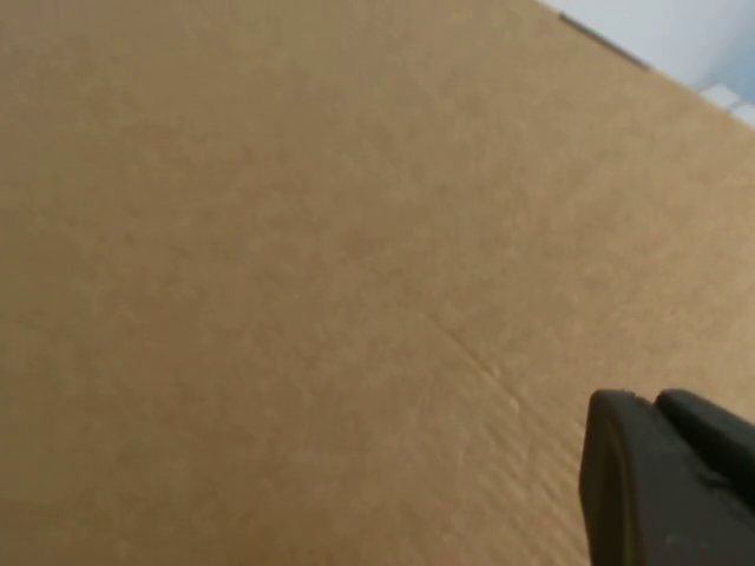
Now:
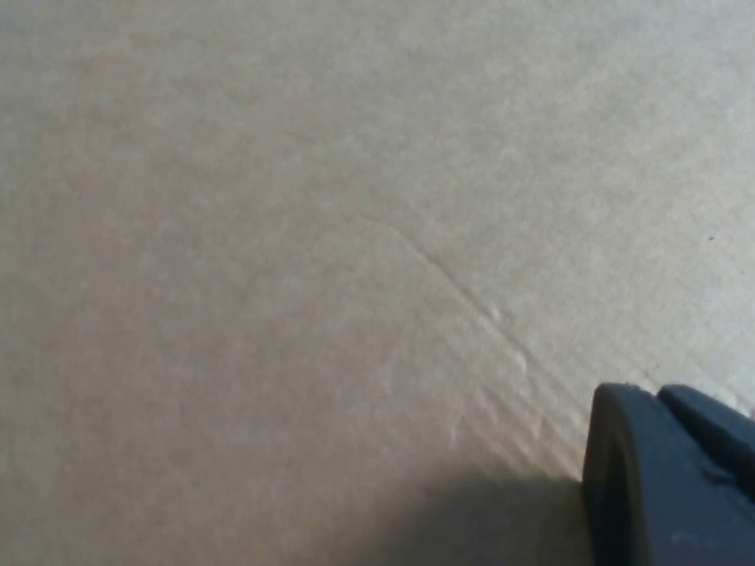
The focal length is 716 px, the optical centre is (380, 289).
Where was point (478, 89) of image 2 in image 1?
[488, 209]
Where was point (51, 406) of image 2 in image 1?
[189, 432]
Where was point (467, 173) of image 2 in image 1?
[477, 271]
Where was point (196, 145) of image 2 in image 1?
[284, 259]
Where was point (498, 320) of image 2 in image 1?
[497, 375]
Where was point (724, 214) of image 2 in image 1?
[683, 295]
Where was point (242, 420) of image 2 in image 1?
[312, 443]
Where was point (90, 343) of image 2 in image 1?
[213, 392]
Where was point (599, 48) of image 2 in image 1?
[587, 173]
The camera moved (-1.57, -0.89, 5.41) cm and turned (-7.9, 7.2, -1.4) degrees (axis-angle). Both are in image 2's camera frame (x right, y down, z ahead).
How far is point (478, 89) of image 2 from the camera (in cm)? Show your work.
Match in image 1: (488, 209)
Lens distortion: small
Without the rotation = (488, 209) rotated by (7.9, -7.2, 1.4) degrees = (402, 110)
Parallax in x = 402 − 478 = -76 px
Pixels from centre = 402 − 380 = 22 px
Depth = (focal length × move right − pixels from centre × move ahead) / parallax = (716 × (-1.57) − 22 × 5.41) / (-76) = (-1124.12 − 119.02) / (-76) = -1243.14 / (-76) = 16.4 cm
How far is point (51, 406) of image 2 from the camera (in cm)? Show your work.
Match in image 1: (189, 432)
Lens distortion: small
Without the rotation = (189, 432) rotated by (7.9, -7.2, 1.4) degrees = (91, 329)
Parallax in y = 329 − 406 = -77 px
Pixels from centre = 329 − 289 = 40 px
Depth = (focal length × move down − pixels from centre × move ahead) / parallax = (716 × (-0.89) − 40 × 5.41) / (-77) = (-637.24 − 216.4) / (-77) = -853.64 / (-77) = 11.1 cm
